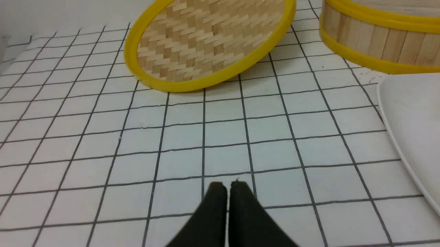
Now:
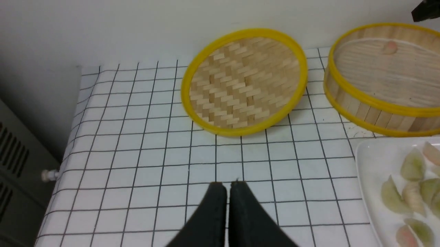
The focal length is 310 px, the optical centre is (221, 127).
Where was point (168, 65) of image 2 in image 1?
[117, 27]
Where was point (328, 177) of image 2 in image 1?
[337, 133]
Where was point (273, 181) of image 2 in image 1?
[250, 144]
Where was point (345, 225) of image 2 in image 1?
[373, 200]
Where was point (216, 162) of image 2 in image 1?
[165, 125]
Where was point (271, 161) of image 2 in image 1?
[247, 119]
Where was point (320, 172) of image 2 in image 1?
[324, 128]
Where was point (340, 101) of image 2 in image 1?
[344, 39]
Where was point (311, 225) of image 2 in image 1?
[315, 204]
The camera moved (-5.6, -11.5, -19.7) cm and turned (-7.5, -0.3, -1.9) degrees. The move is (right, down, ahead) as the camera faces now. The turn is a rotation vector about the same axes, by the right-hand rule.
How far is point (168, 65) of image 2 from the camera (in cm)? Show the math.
In image 1: (117, 27)
Lens distortion: small
Without the rotation = (117, 27) rotated by (7.5, 0.3, 1.9) degrees = (117, -23)
Disparity in y = -23 - 65 = -88 px
Pixels from centre = -23 - 127 = -150 px
Depth = (focal length * move down - pixels from centre * move ahead) / disparity = (310 * (-11.5) - (-150) * (-19.7)) / (-88) = (-3565 - 2955) / (-88) = -6520 / (-88) = 74.1 cm
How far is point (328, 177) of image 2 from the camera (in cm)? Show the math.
In image 1: (337, 133)
Lens distortion: small
Without the rotation = (337, 133) rotated by (7.5, 0.3, 1.9) degrees = (340, 96)
Disparity in y = 96 - 177 = -81 px
Pixels from centre = 96 - 127 = -31 px
Depth = (focal length * move down - pixels from centre * move ahead) / disparity = (310 * (-11.5) - (-31) * (-19.7)) / (-81) = (-3565 - 610.7) / (-81) = -4175.7 / (-81) = 51.6 cm
